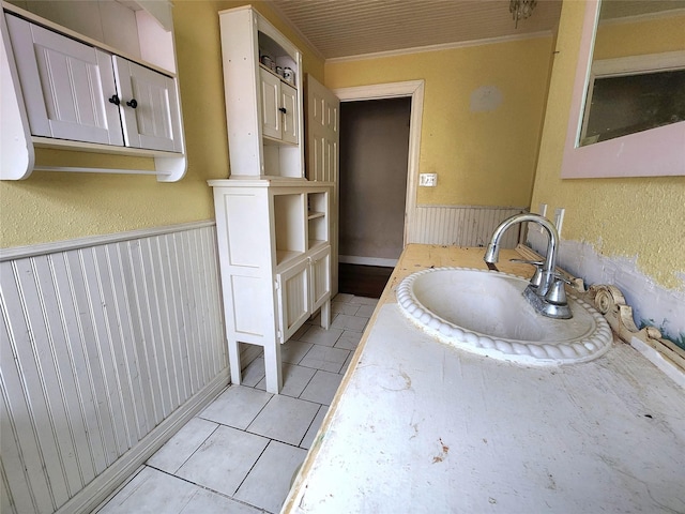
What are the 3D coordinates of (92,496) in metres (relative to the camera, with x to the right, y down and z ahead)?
(-0.90, 0.86, 1.05)

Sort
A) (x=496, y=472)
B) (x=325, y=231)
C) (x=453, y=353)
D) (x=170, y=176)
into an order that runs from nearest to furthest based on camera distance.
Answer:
(x=496, y=472) < (x=453, y=353) < (x=170, y=176) < (x=325, y=231)

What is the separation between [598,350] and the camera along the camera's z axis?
1.75 ft

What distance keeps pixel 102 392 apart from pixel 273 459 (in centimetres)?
72

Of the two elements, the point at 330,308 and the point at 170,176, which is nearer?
the point at 170,176

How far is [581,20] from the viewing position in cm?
104

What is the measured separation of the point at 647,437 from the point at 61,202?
1446 millimetres

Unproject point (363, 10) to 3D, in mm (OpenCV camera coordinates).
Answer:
(137, -1620, 1918)

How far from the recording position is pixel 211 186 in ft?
4.96

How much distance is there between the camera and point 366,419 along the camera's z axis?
0.40 meters

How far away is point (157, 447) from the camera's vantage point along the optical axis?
129cm

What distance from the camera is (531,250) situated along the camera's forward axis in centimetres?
135

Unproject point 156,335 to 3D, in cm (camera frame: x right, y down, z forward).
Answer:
(-81, 34, 127)

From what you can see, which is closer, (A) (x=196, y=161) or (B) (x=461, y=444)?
(B) (x=461, y=444)

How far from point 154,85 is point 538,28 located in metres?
2.63

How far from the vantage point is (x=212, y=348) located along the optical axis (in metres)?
1.60

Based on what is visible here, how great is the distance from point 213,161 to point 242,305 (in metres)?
0.78

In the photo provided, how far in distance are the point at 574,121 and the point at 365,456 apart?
49.1 inches

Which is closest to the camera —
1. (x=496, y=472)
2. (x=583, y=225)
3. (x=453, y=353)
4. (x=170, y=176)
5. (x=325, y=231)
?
(x=496, y=472)

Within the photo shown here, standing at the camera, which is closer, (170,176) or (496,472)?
(496,472)

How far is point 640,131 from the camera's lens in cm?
65

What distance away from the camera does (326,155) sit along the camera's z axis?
256 cm

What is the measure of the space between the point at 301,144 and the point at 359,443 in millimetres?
1878
